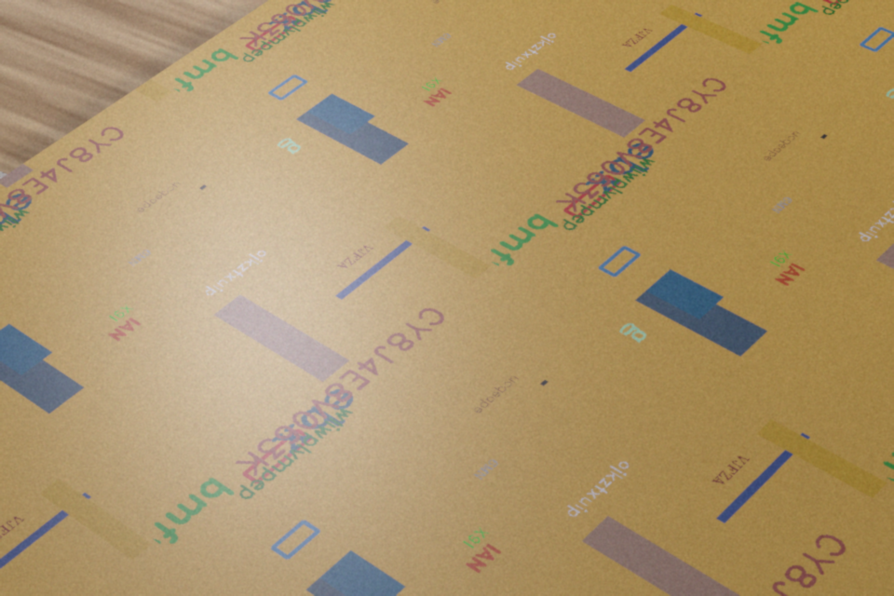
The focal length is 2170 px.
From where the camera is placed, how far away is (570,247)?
414 mm

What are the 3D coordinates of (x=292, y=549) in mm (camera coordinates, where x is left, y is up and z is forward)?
(26, -42, 363)

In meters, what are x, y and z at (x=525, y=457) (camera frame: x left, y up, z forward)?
(-0.014, -0.028, 0.375)

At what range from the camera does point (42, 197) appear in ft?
1.421

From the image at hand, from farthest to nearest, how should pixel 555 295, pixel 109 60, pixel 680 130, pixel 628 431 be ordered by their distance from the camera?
pixel 109 60 > pixel 680 130 > pixel 555 295 > pixel 628 431

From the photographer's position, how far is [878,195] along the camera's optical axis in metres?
0.421

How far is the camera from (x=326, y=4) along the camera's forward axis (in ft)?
1.563

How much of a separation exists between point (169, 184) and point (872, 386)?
145mm

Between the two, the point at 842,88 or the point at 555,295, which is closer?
the point at 555,295

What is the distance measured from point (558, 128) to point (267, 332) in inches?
3.13

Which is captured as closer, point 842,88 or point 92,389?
point 92,389

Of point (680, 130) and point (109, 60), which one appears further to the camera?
point (109, 60)

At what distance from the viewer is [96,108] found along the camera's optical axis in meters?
0.542

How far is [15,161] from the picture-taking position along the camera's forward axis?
1.732ft

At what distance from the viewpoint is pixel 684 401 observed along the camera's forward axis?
1.256 ft

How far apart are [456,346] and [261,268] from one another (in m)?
0.044

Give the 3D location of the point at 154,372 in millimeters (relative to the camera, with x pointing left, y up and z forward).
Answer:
(53, -14, 395)

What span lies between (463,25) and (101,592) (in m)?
0.165

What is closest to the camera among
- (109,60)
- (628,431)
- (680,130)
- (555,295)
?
(628,431)

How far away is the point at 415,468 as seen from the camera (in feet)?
1.229

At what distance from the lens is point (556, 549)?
360 mm

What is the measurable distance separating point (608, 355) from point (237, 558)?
7.8cm

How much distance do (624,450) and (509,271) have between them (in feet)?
0.166
